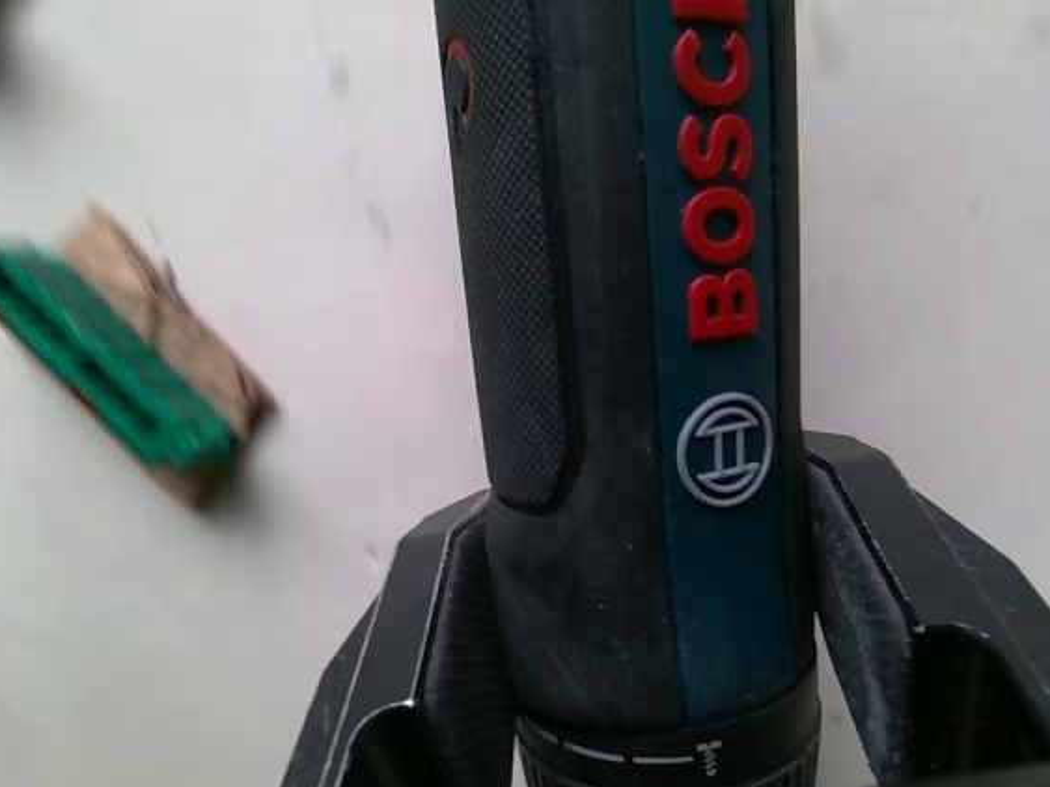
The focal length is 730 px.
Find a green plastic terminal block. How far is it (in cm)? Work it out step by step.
Position in the image: (41, 299)
Opposite edges: (76, 395), (136, 333)
Apparent size = sqrt((136 - 76)^2 + (395 - 333)^2) = 86 px
True size: about 1.3 cm
Distance = focal length * true size / apparent size = 730 * 1.3 / 86 = 11.0 cm
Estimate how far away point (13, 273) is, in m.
0.12
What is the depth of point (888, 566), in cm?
6.6
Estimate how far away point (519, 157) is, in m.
0.07
